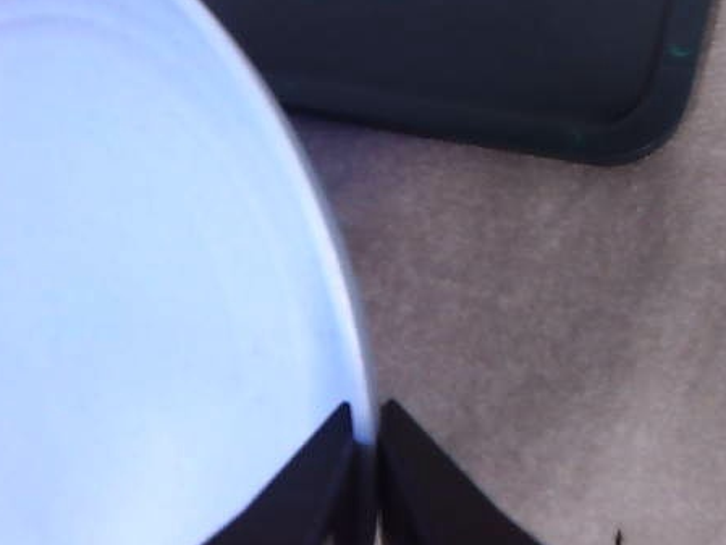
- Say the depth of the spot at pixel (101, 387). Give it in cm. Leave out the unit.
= 17.0
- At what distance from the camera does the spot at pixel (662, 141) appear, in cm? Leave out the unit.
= 23.7
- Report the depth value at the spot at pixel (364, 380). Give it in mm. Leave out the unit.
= 107
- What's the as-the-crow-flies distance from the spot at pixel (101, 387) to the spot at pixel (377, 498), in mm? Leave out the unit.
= 89
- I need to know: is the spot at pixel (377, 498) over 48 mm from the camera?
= yes
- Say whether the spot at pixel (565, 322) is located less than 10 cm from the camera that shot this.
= no
